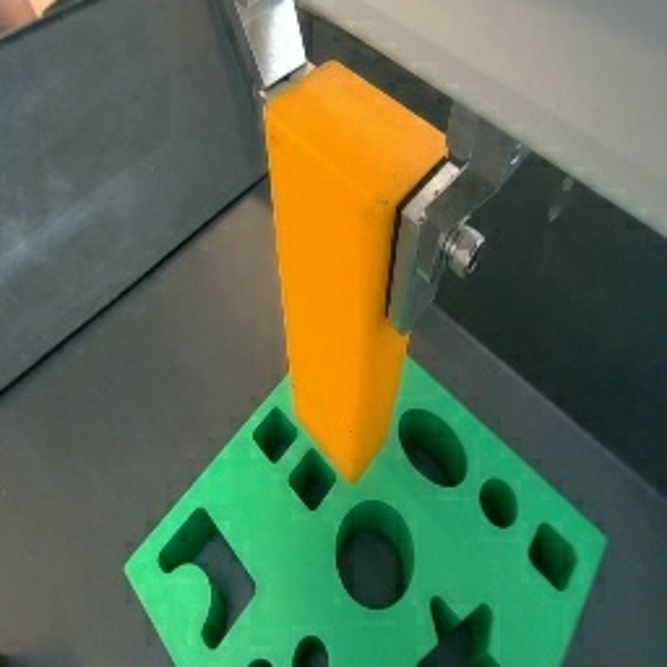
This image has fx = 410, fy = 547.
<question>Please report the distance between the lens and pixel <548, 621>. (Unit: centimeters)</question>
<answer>roughly 25.1 centimeters</answer>
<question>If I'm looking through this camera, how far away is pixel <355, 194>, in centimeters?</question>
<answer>roughly 11.4 centimeters</answer>
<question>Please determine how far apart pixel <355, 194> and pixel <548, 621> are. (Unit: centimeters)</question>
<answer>roughly 25.0 centimeters</answer>
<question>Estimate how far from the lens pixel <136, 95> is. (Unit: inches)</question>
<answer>roughly 17.6 inches</answer>
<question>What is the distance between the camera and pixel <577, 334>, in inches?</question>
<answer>roughly 13.1 inches</answer>
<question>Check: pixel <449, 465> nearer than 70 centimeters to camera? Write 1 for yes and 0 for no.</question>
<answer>1</answer>
